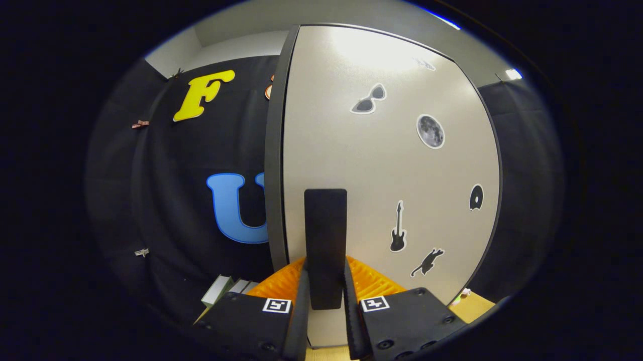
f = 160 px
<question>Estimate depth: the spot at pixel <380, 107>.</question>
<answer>5.7 in</answer>
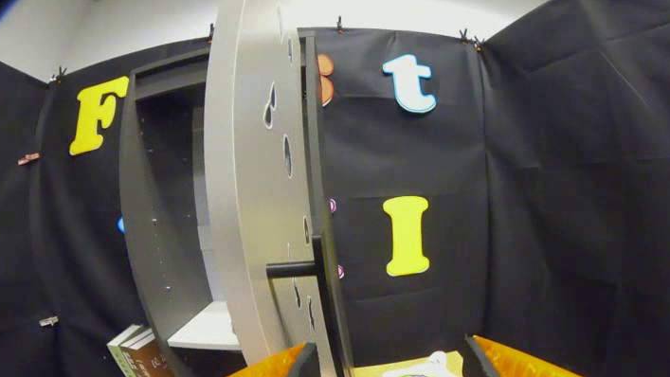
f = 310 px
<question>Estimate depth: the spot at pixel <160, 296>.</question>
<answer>22.2 in</answer>
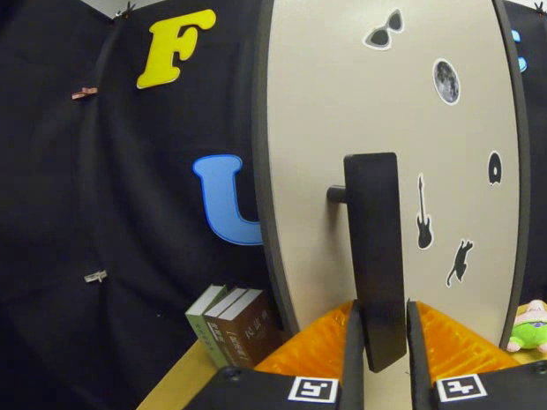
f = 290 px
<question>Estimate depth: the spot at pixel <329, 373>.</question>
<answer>3.2 in</answer>
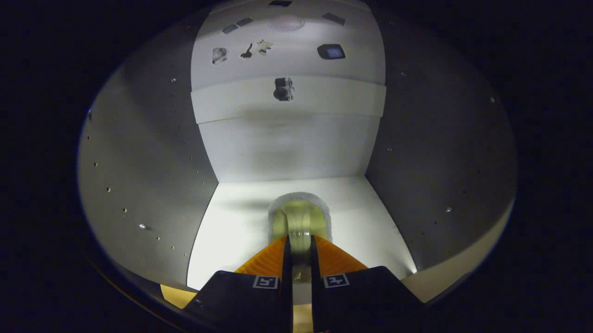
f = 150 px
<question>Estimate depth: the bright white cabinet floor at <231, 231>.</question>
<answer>9.1 in</answer>
